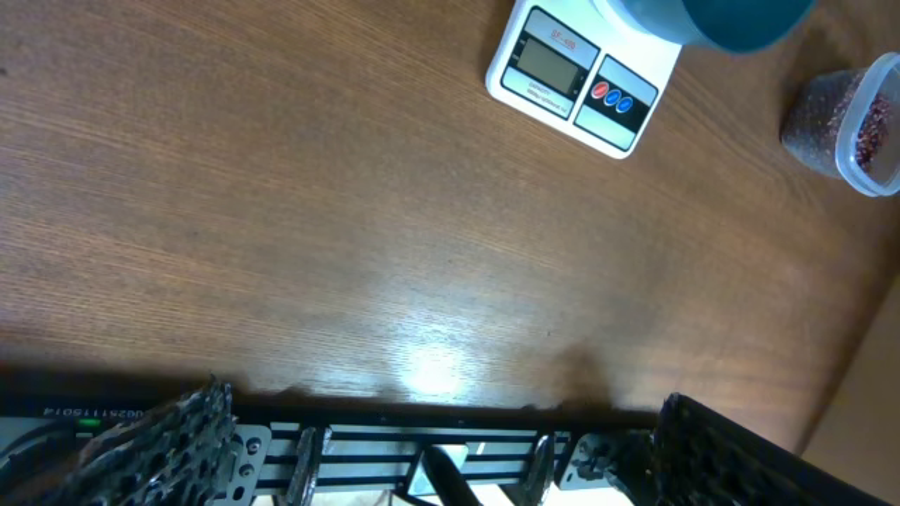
Q1. Say how the jaws should travel, in their own frame, to arrive at the white digital scale at (580, 70).
A1. 9.4cm to the right, 4.6cm up and 28.8cm forward in the gripper frame.

